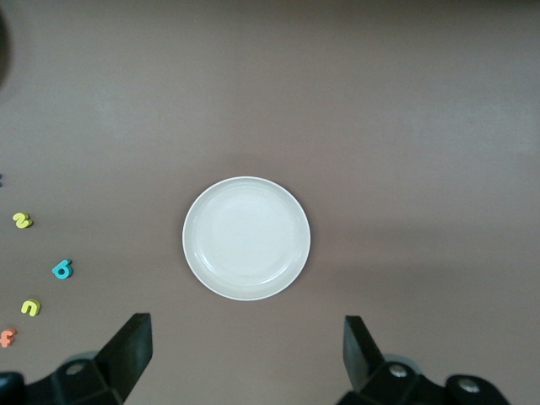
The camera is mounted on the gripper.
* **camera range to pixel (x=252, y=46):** 0.493 m.
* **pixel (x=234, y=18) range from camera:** 0.487 m.
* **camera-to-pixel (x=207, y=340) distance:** 0.557 m.
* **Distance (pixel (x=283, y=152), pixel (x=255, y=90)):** 0.103 m.
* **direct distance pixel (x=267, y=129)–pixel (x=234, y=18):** 0.172 m.
